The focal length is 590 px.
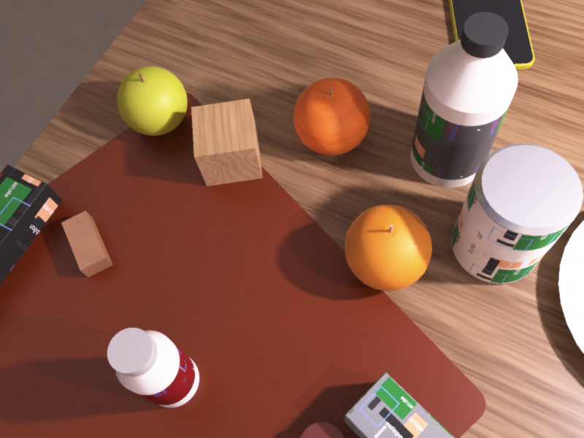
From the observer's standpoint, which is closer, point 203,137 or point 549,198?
point 549,198

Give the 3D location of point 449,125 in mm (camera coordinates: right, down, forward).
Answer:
(122, -72, 460)

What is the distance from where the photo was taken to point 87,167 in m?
0.58

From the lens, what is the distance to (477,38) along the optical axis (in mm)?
403

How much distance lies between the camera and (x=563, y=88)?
22.79 inches

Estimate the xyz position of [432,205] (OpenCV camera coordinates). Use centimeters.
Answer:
(12.7, -1.2, 53.6)

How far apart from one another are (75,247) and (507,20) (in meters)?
0.48

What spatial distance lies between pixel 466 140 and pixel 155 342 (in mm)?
282

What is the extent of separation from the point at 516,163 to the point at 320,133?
0.559ft

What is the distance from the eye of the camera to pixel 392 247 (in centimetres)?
45.3

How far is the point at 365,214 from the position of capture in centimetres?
47.7

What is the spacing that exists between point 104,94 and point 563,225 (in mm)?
459

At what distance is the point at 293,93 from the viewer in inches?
23.69

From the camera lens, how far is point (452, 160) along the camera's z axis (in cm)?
49.9

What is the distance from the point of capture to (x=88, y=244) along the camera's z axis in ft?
1.73

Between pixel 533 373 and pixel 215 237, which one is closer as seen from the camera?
pixel 533 373

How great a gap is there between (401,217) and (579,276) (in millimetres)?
159

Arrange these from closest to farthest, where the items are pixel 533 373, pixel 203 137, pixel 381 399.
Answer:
pixel 381 399
pixel 533 373
pixel 203 137

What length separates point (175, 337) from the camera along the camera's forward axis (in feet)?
1.65

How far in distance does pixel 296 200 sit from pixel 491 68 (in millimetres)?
209

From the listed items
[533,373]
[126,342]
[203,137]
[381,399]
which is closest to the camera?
[126,342]

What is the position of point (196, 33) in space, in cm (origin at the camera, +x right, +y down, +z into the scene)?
(-10.5, -20.3, 64.7)

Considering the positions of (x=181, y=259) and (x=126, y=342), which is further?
(x=181, y=259)
